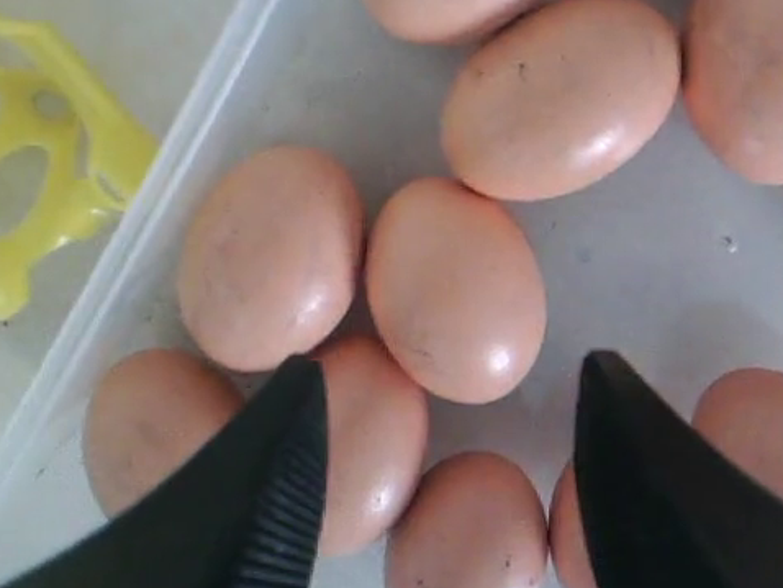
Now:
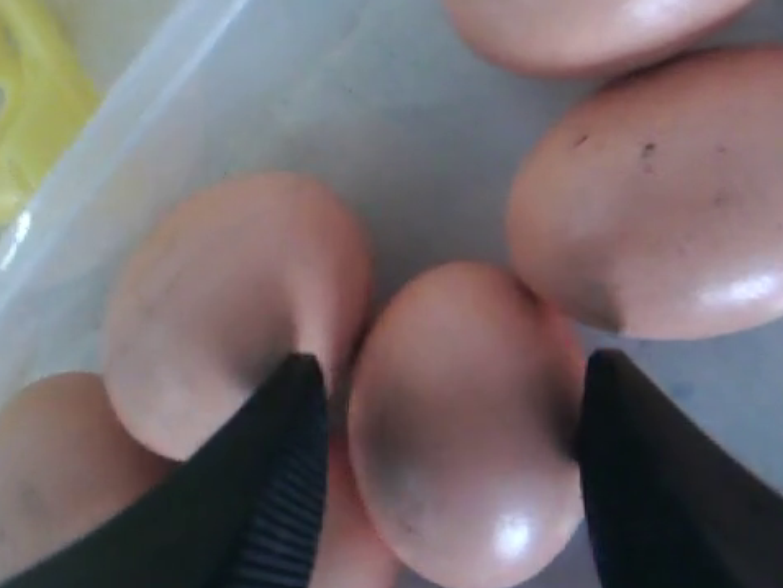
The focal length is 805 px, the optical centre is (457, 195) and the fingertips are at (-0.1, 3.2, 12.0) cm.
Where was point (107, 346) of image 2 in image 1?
[191, 296]
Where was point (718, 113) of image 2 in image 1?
[556, 39]
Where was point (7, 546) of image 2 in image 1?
[137, 469]
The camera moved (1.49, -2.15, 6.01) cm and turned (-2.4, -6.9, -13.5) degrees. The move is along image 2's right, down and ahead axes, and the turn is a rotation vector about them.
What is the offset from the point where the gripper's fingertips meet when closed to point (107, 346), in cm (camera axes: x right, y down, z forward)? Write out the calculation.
Match in image 1: (191, 296)
Lens distortion: small
With the camera's turn undone = (191, 296) rotated by (2.4, 6.9, 13.5) degrees = (283, 208)
Shift in x = 283 − 107 = 176 px
Pixels from centre = 283 − 457 = -174 px
Depth = (focal length × move right − pixels from centre × move ahead) / shift = (805 × 1.49 − (-174) × 6.01) / 176 = (1199.45 − (-1045.74)) / 176 = 2245.19 / 176 = 12.8 cm
Right of the camera = (x − centre x) × depth / focal length = (107 − 457) × 12.8 / 805 = -5.6 cm
Down from the camera = (y − centre y) × depth / focal length = (346 − 195) × 12.8 / 805 = 2.4 cm
From the fingertips = (right, down, depth) − fingertips = (-5.6, 2.4, 12.8) − (-0.1, 3.2, 12.0) = (-5.5, -0.8, 0.8) cm
Between the fingers? no
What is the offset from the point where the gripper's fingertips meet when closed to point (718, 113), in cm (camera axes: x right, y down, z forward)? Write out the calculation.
Match in image 1: (556, 39)
Lens distortion: small
With the camera's turn undone = (556, 39) rotated by (2.4, 6.9, 13.5) degrees = (696, 40)
Shift in y = 40 − 113 = -73 px
Pixels from centre = 40 − 195 = -155 px
Depth = (focal length × move down − pixels from centre × move ahead) / shift = (805 × (-2.15) − (-155) × 6.01) / (-73) = (-1730.75 − (-931.55)) / (-73) = -799.2 / (-73) = 10.9 cm
Right of the camera = (x − centre x) × depth / focal length = (718 − 457) × 10.9 / 805 = 3.5 cm
Down from the camera = (y − centre y) × depth / focal length = (113 − 195) × 10.9 / 805 = -1.1 cm
From the fingertips = (right, down, depth) − fingertips = (3.5, -1.1, 10.9) − (-0.1, 3.2, 12.0) = (3.6, -4.3, -1.1) cm
Between the fingers? no
